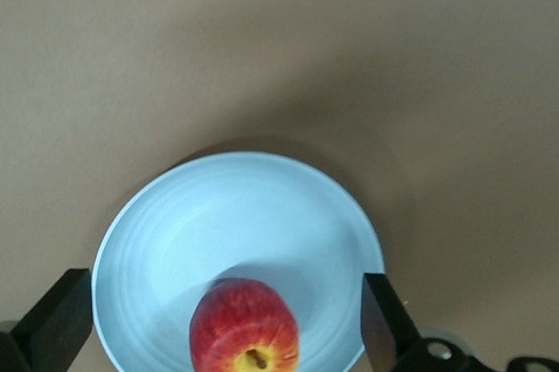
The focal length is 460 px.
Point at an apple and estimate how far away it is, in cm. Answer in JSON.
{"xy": [244, 340], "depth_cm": 27.2}
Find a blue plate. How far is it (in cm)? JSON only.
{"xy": [183, 229], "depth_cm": 32.0}
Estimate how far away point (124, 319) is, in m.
0.319
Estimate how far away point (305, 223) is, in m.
0.325
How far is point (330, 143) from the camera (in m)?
0.325
